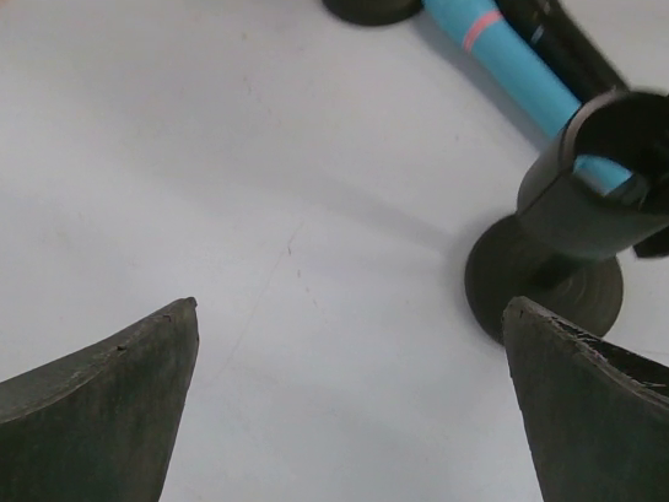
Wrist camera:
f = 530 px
[request] i need the depth for the turquoise microphone at [500, 50]
[reply] 41cm
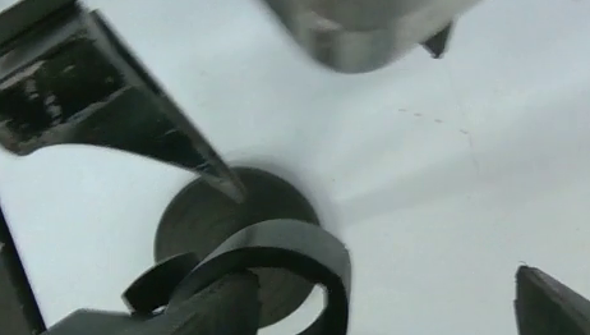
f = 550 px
[request] i need the depth for the point at [118, 275]
[reply] 38cm
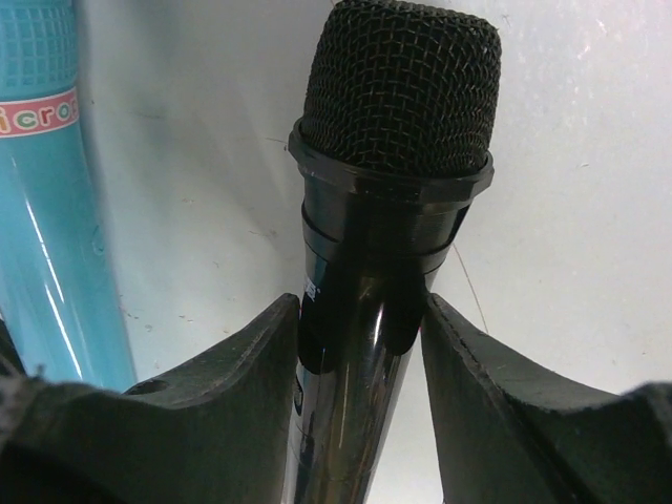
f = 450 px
[request] i need the depth for the black microphone at [391, 95]
[reply] 9cm
